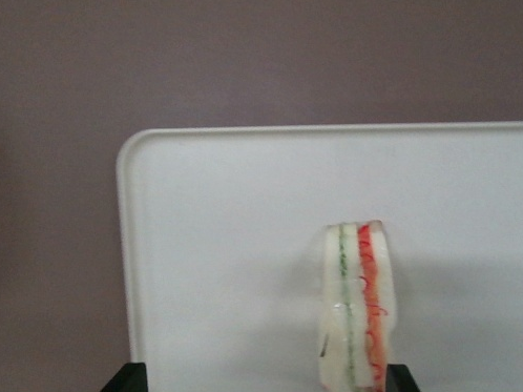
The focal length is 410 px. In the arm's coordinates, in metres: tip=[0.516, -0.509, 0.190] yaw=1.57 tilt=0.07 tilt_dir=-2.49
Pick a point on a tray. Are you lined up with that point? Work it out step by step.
Tray: at (228, 207)
Going straight down, the gripper lands at: (294, 274)
Offset right in the picture ≈ -0.055 m
Offset up in the picture ≈ 0.059 m
Picture right, in the arm's axes = (cos(yaw), sin(yaw)) = (cos(1.57), sin(1.57)) = (0.001, 1.000)
Picture up, in the arm's axes = (-sin(yaw), cos(yaw)) = (-1.000, 0.001)
Move = offset right × picture right + offset up × picture up = -0.055 × (0.001, 1.000) + 0.059 × (-1.000, 0.001) = (-0.059, -0.055) m
Goal = tip + move = (0.516, -0.509) + (-0.059, -0.055) = (0.457, -0.564) m
Distance to move = √((-0.059)² + (-0.055)²) = 0.081 m
Lined up (within 0.02 m)? 0.081 ≥ 0.02, so no
